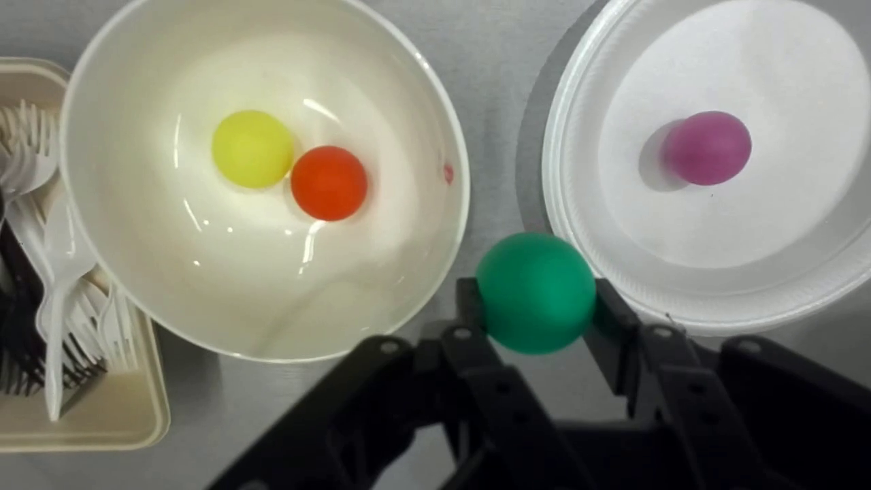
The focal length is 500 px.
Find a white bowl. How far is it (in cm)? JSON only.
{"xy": [381, 293], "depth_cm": 26.3}
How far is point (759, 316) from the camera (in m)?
0.303
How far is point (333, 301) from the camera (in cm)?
27.2
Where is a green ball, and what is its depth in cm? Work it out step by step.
Pixel: (534, 293)
Opposite edges: (526, 233), (550, 353)
Size in the image = sqrt((550 - 526)^2 + (353 - 233)^2) = 122 px
Actual size ≈ 3.9 cm
Distance = focal length * actual size / size in the image = 500 * 3.9 / 122 = 16.0 cm
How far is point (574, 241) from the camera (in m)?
0.287
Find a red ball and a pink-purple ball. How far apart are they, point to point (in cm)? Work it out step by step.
Red ball: pixel (330, 183), depth ≈ 25.2 cm
Pink-purple ball: pixel (708, 149), depth ≈ 25.3 cm
Difference in the image plane ≈ 19.2 cm
Depth difference = 25.3 - 25.2 = 0.1 cm
Total distance = sqrt(difference in the image plane^2 + depth difference^2) = sqrt(19.2^2 + 0.1^2) = 19.2 cm
